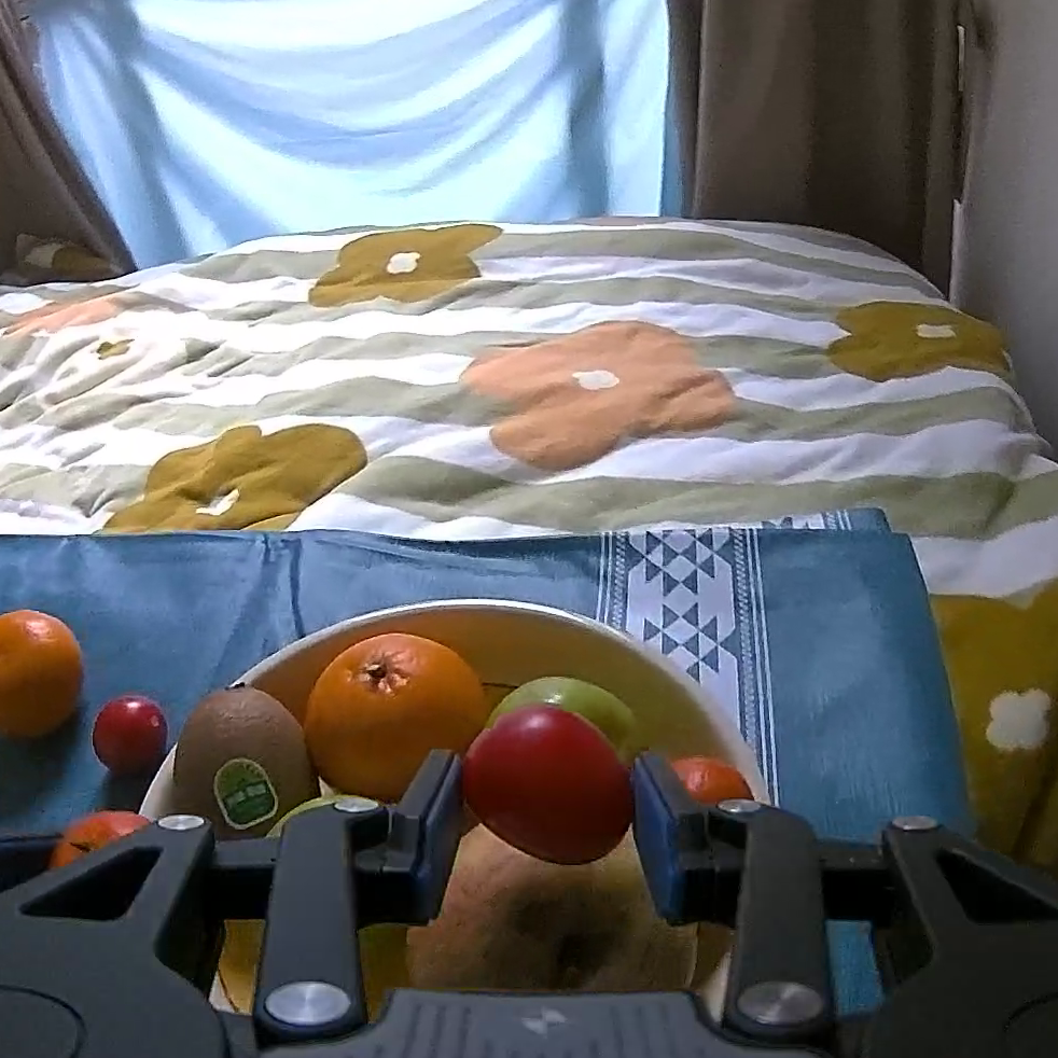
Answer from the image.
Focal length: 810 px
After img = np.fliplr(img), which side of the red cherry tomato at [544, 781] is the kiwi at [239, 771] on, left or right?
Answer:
Right.
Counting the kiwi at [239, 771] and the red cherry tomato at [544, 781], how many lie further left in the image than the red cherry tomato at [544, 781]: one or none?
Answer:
One.
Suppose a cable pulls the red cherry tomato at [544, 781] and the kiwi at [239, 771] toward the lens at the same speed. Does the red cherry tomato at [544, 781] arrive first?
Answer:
Yes.
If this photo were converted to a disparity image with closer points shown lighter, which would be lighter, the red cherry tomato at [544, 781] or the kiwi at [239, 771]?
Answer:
The red cherry tomato.
